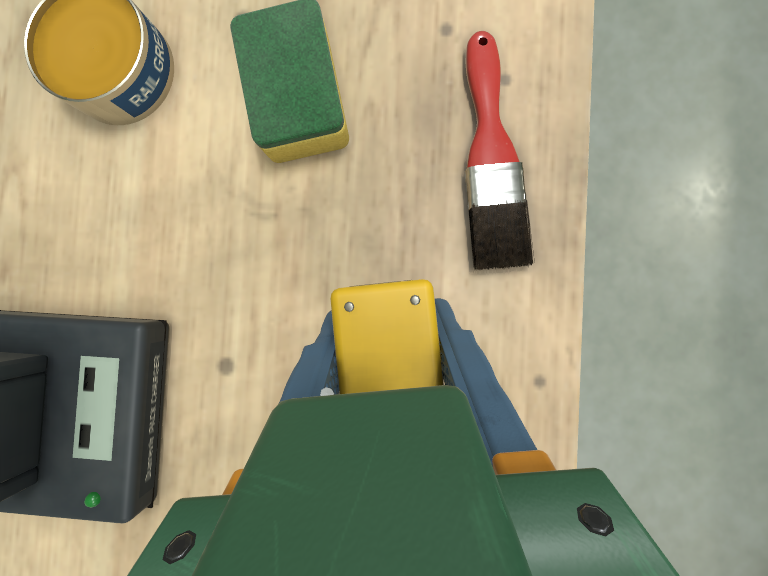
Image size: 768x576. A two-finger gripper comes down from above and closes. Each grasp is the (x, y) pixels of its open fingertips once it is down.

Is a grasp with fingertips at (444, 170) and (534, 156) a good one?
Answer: Yes

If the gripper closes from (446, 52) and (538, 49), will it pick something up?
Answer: No

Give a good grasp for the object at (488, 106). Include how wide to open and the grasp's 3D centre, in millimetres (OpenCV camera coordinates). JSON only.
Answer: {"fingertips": [[450, 157], [528, 147]], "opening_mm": 59, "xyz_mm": [80, -103, 231]}

